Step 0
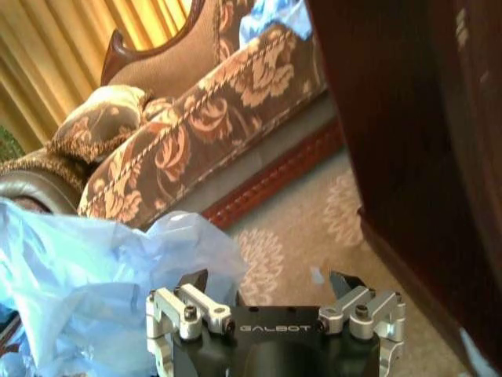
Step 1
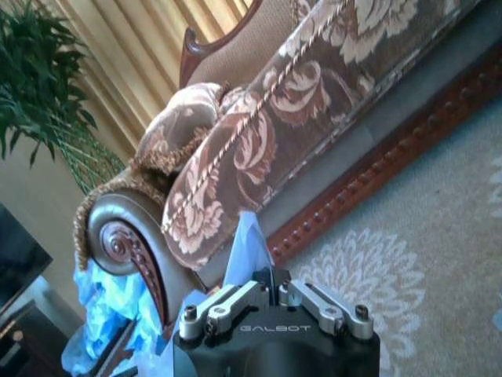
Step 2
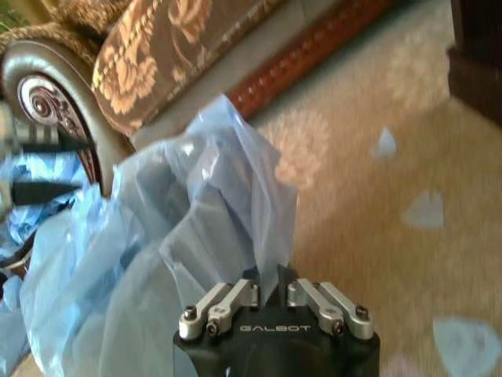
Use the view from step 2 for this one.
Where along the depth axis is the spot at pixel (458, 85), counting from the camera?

It's about 18.3 in away.

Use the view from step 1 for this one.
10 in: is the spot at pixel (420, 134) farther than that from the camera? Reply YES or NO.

YES

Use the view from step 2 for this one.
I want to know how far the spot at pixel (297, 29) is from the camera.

It's roughly 29.8 in from the lens.

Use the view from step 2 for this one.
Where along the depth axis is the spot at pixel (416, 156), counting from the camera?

I'd estimate 18.3 in.

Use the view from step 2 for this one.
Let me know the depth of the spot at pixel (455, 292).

Its depth is about 12.4 in.

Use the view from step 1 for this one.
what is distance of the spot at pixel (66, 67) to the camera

I'd say 71.2 in.

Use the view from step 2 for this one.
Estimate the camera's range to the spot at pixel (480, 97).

Roughly 16.3 in from the viewpoint.

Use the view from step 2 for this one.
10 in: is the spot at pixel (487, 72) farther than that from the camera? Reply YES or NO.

YES

